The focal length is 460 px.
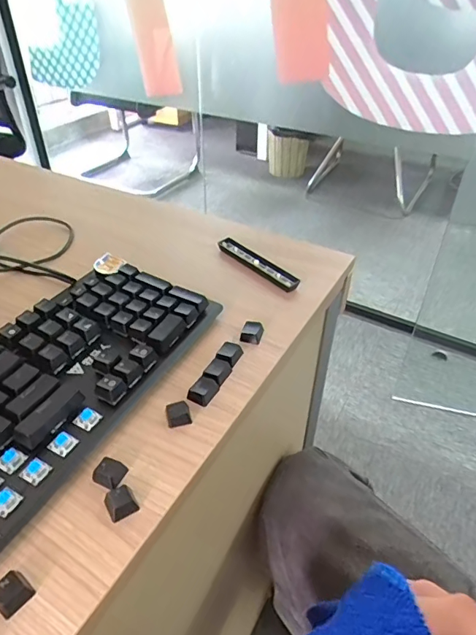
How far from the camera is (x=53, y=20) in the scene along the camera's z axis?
167.4 cm

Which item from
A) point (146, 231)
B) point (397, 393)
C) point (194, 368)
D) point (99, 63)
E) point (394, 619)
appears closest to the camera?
point (394, 619)

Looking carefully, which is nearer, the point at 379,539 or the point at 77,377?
the point at 77,377

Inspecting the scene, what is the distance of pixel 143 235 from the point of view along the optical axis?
1.880ft

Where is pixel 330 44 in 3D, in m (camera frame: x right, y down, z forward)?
(0.254, -0.753, 1.276)

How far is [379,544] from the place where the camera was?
1.567 feet

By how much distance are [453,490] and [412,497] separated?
0.11 m

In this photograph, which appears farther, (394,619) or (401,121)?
(401,121)

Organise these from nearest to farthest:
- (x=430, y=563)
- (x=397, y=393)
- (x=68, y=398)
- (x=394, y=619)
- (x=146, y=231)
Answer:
(x=394, y=619) → (x=68, y=398) → (x=430, y=563) → (x=146, y=231) → (x=397, y=393)

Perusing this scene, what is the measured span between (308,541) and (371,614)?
341mm

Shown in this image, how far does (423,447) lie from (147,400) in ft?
3.58

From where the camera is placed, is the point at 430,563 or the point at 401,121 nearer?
the point at 430,563

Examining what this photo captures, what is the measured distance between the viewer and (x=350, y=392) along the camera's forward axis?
1415 millimetres

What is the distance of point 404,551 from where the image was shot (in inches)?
18.62

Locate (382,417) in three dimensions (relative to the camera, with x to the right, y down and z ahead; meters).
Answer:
(0.419, 0.290, 1.339)

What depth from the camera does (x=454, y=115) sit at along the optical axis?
3.910 ft

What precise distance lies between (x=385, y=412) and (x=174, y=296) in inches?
43.00

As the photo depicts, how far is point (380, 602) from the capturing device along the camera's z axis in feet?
0.61

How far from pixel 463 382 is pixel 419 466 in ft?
1.20

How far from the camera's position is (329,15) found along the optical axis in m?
1.24

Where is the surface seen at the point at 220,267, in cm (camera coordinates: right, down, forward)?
(-1.9, -5.7, 52.4)

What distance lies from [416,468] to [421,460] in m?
0.03

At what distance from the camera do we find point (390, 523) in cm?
50.0
